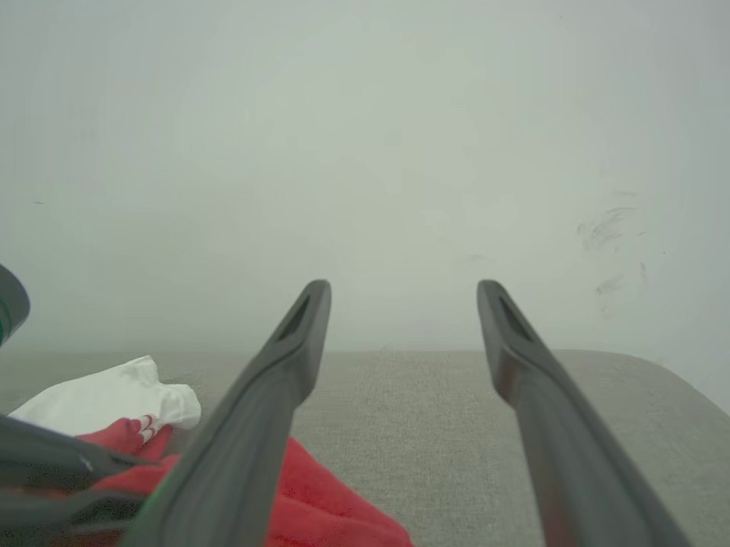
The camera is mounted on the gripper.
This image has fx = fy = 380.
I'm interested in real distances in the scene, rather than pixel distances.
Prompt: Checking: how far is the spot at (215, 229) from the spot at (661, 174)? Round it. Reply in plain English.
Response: The distance is about 65 centimeters.

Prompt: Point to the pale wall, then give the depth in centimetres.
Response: (402, 115), 49 centimeters

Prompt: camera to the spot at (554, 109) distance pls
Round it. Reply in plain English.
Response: 47 centimeters from the camera.

